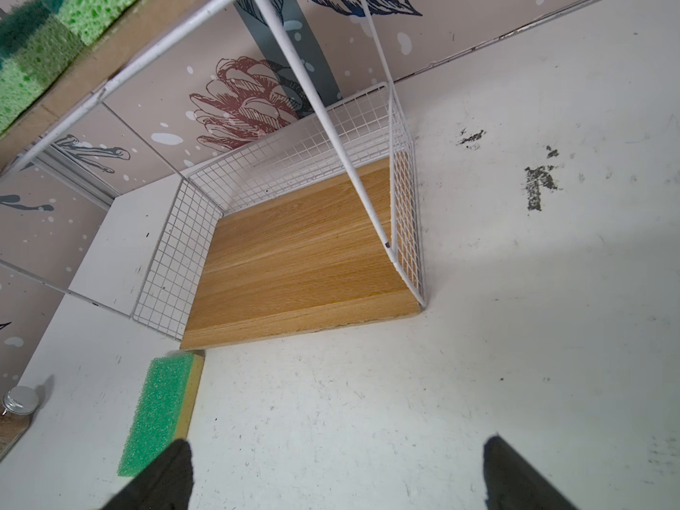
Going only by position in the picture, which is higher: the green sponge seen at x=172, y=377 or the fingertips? the green sponge seen at x=172, y=377
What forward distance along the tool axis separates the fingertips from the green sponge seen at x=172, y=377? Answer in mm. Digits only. 214
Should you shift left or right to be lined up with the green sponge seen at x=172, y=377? left
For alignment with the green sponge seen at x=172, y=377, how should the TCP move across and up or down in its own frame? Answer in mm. left 182, down 180
